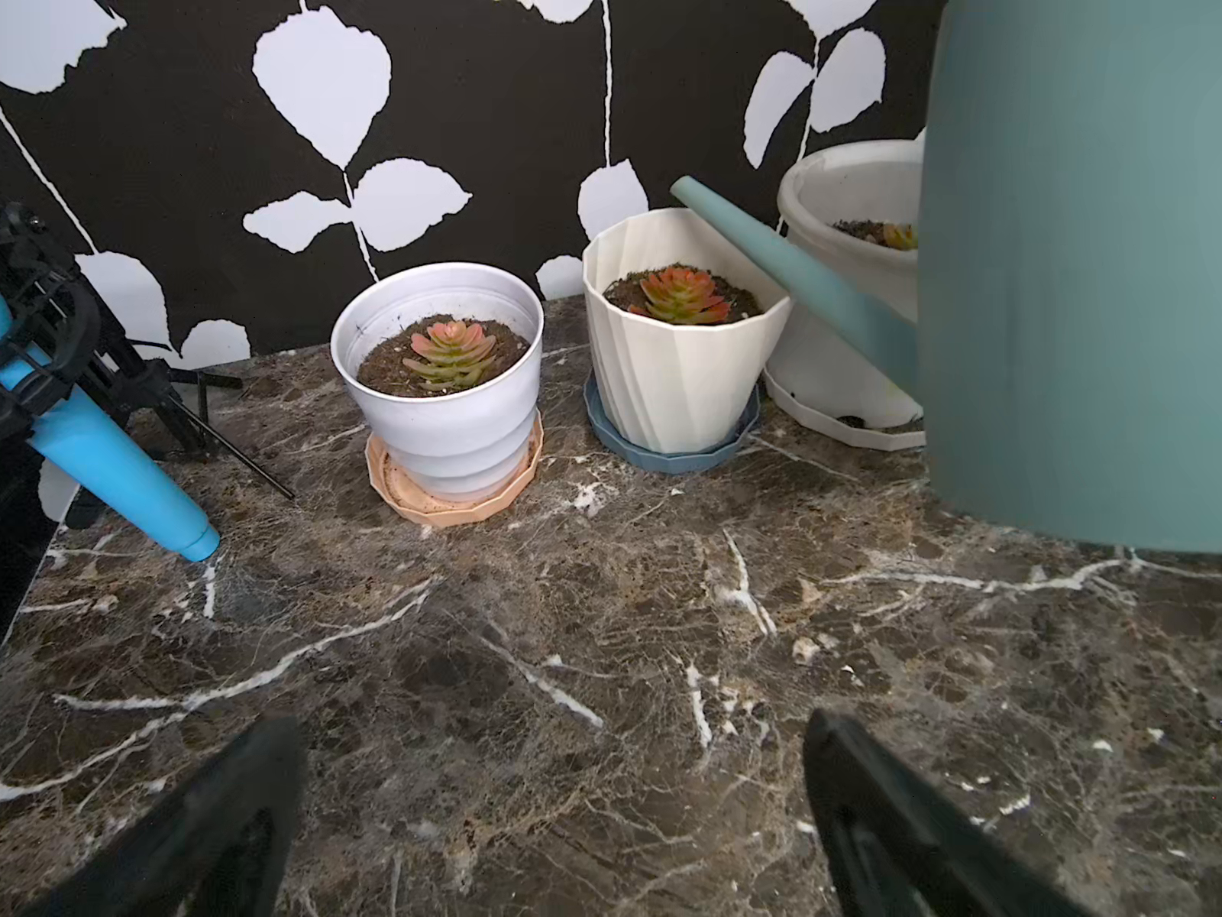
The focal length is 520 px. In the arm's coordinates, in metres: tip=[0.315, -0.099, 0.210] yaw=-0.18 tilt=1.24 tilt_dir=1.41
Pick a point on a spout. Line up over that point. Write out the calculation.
Spout: pixel (866, 322)
Where the gripper would land: (582, 882)
Error right in the image ≈ 0.148 m
Error up in the image ≈ 0.177 m
Image right, in the arm's axes = (cos(yaw), sin(yaw)) = (cos(-0.18), sin(-0.18)) = (0.984, -0.179)
Image up, in the arm's axes = (-sin(yaw), cos(yaw)) = (0.179, 0.984)
Move = error right × image right + error up × image up = 0.148 × (0.984, -0.179) + 0.177 × (0.179, 0.984) = (0.177, 0.148) m
Target = tip + move = (0.315, -0.099) + (0.177, 0.148) = (0.492, 0.049) m
Length of the move = √(0.177² + 0.148²) = 0.231 m
Lined up before the move (within 0.02 m)? 0.231 ≥ 0.02, so no
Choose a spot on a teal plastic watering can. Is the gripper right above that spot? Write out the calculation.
Teal plastic watering can: pixel (1095, 364)
Where the gripper would land: (582, 882)
Error right in the image ≈ 0.158 m
Error up in the image ≈ 0.088 m
Image right, in the arm's axes = (cos(yaw), sin(yaw)) = (cos(-0.18), sin(-0.18)) = (0.984, -0.179)
Image up, in the arm's axes = (-sin(yaw), cos(yaw)) = (0.179, 0.984)
Move = error right × image right + error up × image up = 0.158 × (0.984, -0.179) + 0.088 × (0.179, 0.984) = (0.171, 0.058) m
Target = tip + move = (0.315, -0.099) + (0.171, 0.058) = (0.486, -0.041) m
Length of the move = √(0.171² + 0.058²) = 0.181 m
Lined up (within 0.02 m)? 0.181 ≥ 0.02, so no
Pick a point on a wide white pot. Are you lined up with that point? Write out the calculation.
Wide white pot: pixel (454, 437)
Where the gripper would land: (582, 882)
Error right in the image ≈ -0.064 m
Error up in the image ≈ 0.183 m
Image right, in the arm's axes = (cos(yaw), sin(yaw)) = (cos(-0.18), sin(-0.18)) = (0.984, -0.179)
Image up, in the arm's axes = (-sin(yaw), cos(yaw)) = (0.179, 0.984)
Move = error right × image right + error up × image up = -0.064 × (0.984, -0.179) + 0.183 × (0.179, 0.984) = (-0.030, 0.192) m
Target = tip + move = (0.315, -0.099) + (-0.030, 0.192) = (0.285, 0.093) m
Length of the move = √((-0.030)² + 0.192²) = 0.194 m
Lined up (within 0.02 m)? 0.194 ≥ 0.02, so no
